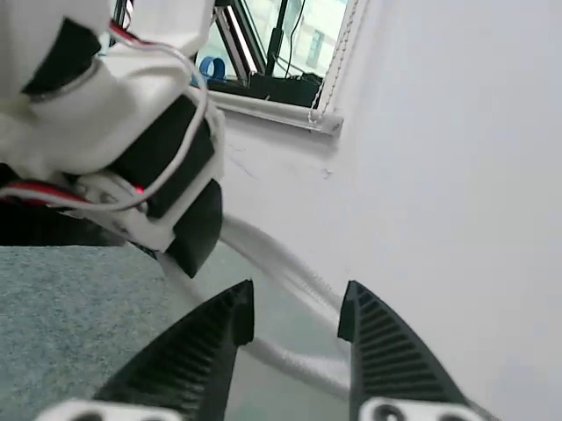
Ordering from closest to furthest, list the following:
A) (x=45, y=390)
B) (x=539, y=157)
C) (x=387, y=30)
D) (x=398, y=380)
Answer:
1. (x=398, y=380)
2. (x=45, y=390)
3. (x=539, y=157)
4. (x=387, y=30)

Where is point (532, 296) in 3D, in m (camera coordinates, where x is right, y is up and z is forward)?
(0.246, -0.086, 0.401)

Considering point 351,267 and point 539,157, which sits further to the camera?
point 351,267

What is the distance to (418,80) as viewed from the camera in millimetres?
518

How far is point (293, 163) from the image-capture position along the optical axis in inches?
26.88

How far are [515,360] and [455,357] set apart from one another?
0.064 m

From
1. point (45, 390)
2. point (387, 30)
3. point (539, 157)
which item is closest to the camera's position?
point (45, 390)

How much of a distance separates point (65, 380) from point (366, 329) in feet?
0.968

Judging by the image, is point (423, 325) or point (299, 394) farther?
point (423, 325)

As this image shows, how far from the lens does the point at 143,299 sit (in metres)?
0.433

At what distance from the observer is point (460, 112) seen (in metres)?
0.473

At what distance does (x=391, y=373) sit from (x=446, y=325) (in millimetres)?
423

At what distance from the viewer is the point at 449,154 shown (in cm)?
47.8

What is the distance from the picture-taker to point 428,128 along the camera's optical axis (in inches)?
19.73

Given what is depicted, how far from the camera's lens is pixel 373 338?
3.82 inches

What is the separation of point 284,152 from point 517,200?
1.280 ft

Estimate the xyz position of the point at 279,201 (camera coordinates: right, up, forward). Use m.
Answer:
(-0.016, 0.017, 0.701)

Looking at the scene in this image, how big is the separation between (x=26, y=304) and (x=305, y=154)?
43.9cm

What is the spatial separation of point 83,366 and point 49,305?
3.74 inches

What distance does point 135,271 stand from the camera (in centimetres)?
48.5

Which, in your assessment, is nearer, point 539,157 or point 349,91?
point 539,157

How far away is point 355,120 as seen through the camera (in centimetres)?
59.1

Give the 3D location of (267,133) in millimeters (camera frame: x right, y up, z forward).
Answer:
(-40, 147, 750)
